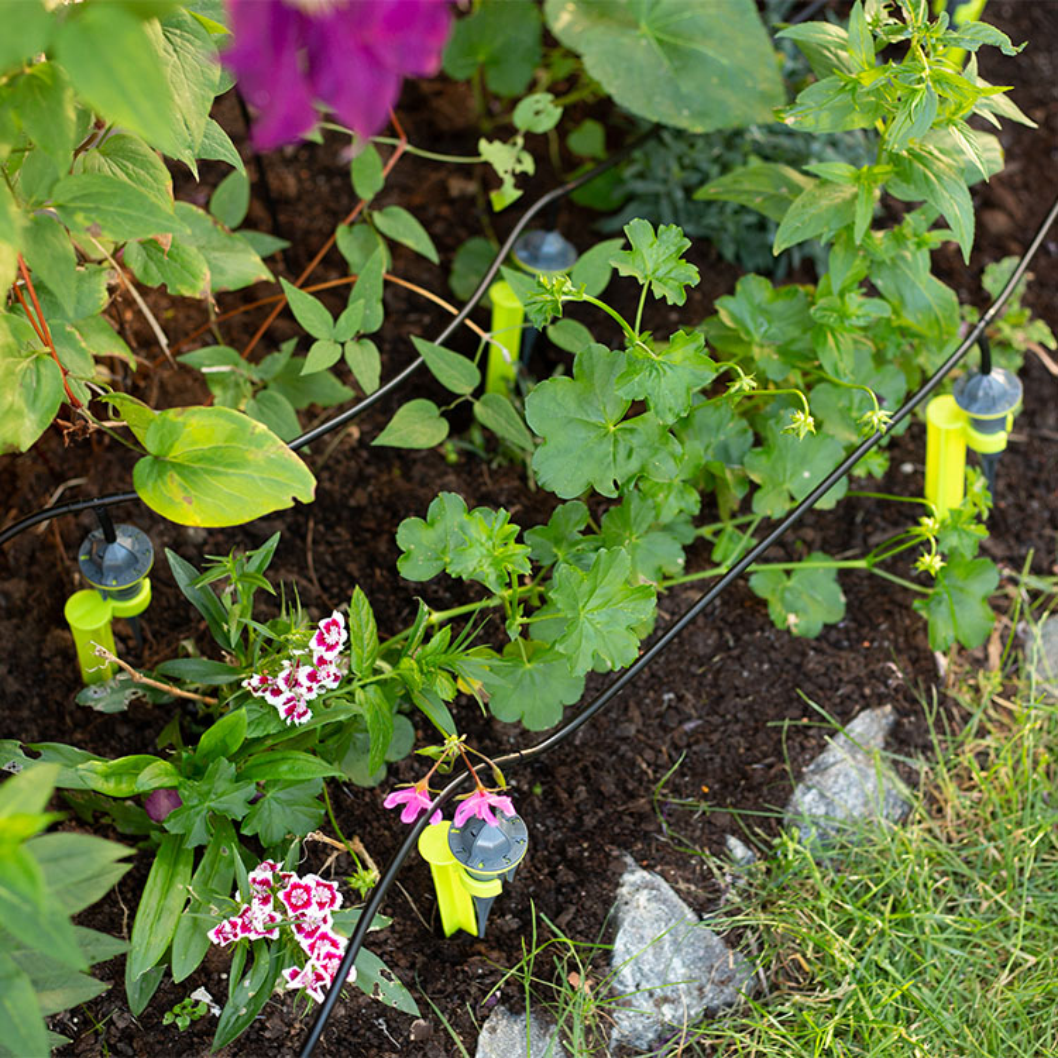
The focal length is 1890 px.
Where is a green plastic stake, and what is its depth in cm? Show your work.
Location: (945, 453)
Edge pixels: (943, 517), (945, 394)
Apparent size = √((945 − 943)² + (517 − 394)²) = 123 px
Physical size ≈ 6.7 cm
Distance = focal length × physical size / apparent size = 1890 × 6.7 / 123 = 103.0 cm
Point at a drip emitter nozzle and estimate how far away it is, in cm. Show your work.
Location: (511, 308)
Edge pixels: (487, 392), (549, 232)
Apparent size = √((549 − 487)² + (392 − 232)²) = 172 px
Physical size ≈ 9.6 cm
Distance = focal length × physical size / apparent size = 1890 × 9.6 / 172 = 105.5 cm
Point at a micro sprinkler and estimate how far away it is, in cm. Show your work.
Location: (968, 429)
Edge pixels: (937, 514), (986, 340)
Apparent size = √((986 − 937)² + (514 − 340)²) = 181 px
Physical size ≈ 9.8 cm
Distance = focal length × physical size / apparent size = 1890 × 9.8 / 181 = 102.3 cm
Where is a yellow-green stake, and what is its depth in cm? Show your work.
Location: (504, 339)
Edge pixels: (501, 395), (507, 282)
Apparent size = √((507 − 501)² + (395 − 282)²) = 113 px
Physical size ≈ 6.3 cm
Distance = focal length × physical size / apparent size = 1890 × 6.3 / 113 = 105.4 cm
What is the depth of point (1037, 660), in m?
1.084
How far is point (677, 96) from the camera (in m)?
1.098
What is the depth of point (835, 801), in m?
1.015
